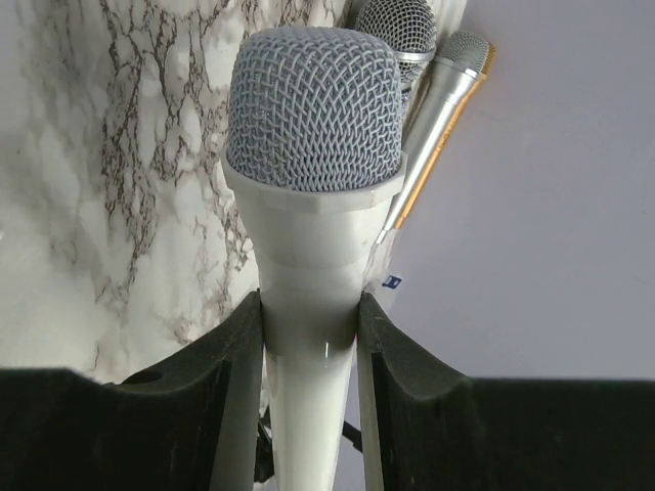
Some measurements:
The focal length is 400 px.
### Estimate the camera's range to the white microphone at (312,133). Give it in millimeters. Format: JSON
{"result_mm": 88}

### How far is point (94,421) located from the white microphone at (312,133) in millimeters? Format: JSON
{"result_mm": 67}

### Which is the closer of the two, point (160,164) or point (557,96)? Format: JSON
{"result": "point (160,164)"}

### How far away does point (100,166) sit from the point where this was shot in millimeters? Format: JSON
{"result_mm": 143}

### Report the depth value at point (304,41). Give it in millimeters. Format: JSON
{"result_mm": 86}

